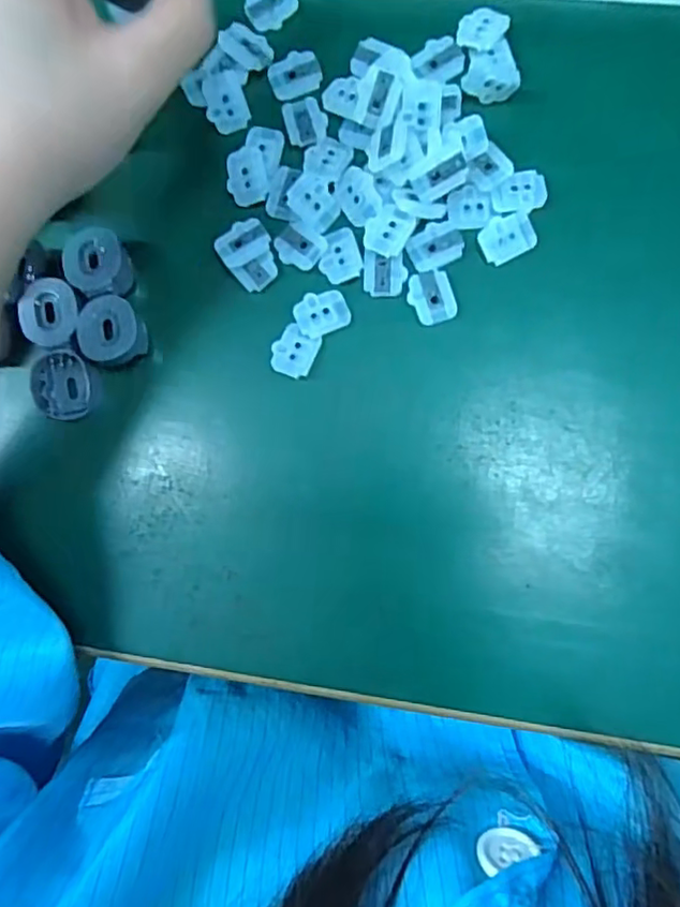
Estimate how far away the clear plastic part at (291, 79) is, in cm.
27.1
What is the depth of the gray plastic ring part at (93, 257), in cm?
27.0
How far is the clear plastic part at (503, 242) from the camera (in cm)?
25.9
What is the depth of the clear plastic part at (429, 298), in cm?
25.7
